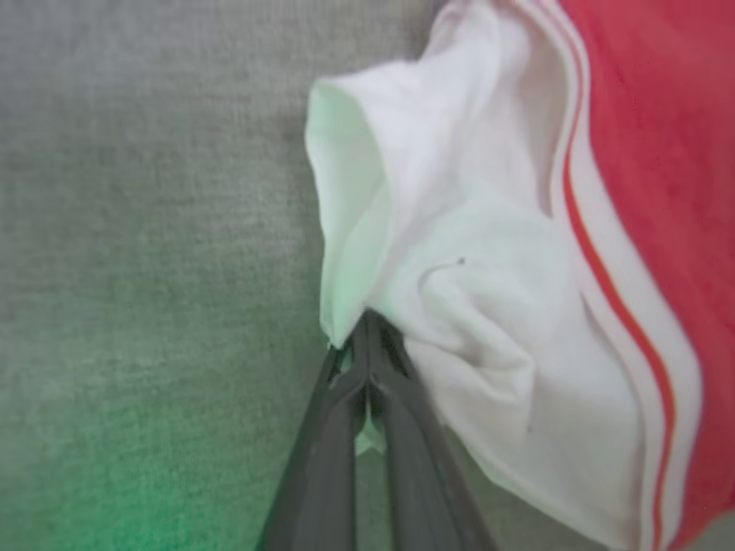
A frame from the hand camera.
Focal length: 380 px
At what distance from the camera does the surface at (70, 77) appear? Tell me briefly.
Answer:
79 mm from the camera.
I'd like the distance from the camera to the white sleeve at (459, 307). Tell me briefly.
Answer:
Depth: 100 mm.
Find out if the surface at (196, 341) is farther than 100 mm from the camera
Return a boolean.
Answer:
false
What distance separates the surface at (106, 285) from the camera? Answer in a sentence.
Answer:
Its depth is about 78 mm.
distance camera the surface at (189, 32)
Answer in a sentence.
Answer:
The surface at (189, 32) sits about 84 mm away.
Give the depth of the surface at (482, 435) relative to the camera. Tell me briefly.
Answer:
Somewhere near 98 mm.
